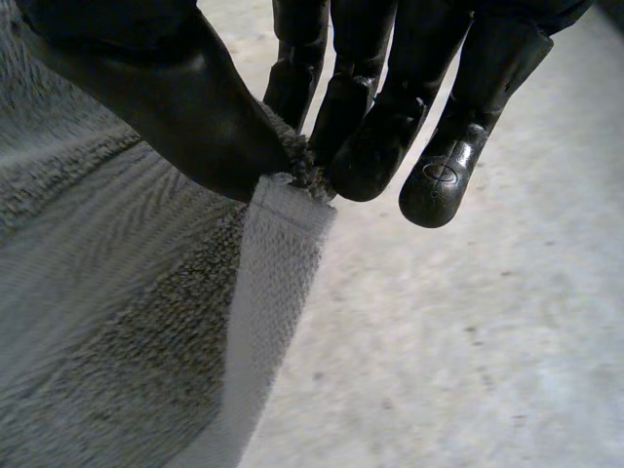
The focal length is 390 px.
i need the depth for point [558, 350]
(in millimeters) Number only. 574
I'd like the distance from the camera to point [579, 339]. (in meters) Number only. 0.584
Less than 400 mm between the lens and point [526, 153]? no
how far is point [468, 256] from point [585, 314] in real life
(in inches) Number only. 7.9
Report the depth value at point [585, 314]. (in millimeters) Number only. 600
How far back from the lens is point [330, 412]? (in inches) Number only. 20.0
